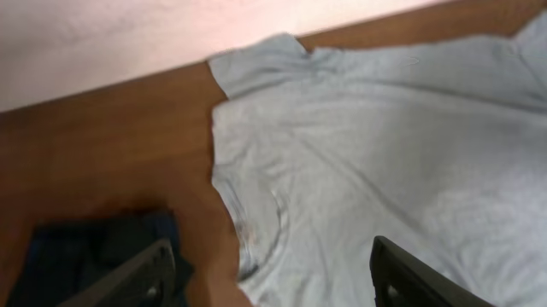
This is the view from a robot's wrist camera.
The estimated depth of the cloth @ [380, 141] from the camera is 42.7 centimeters.
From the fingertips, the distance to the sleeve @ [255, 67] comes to 41.1 centimeters.
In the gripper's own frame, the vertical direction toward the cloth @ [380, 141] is down.
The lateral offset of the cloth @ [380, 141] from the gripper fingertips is 16.3 centimeters right.
